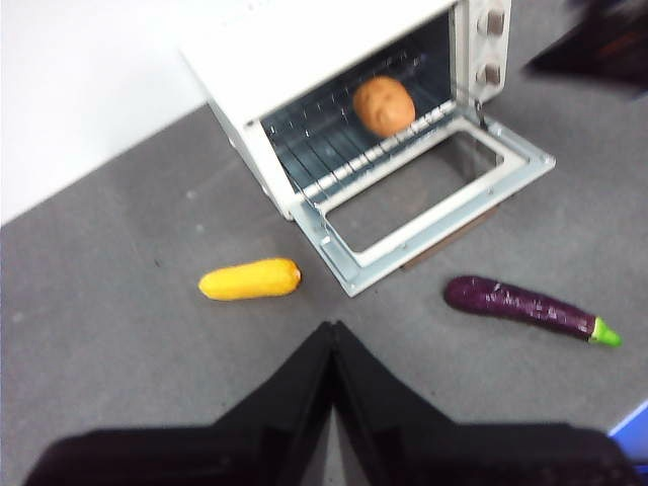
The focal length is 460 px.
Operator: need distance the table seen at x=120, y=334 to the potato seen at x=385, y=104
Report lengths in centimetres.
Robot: about 45.2 centimetres
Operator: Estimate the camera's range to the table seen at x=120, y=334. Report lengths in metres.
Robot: about 0.606 metres
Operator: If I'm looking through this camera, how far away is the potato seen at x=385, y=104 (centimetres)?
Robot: about 57.5 centimetres
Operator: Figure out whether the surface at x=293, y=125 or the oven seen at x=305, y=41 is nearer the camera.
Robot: the oven seen at x=305, y=41
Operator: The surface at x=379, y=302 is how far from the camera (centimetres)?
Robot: about 54.3 centimetres
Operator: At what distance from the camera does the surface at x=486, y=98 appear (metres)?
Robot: about 0.643 metres
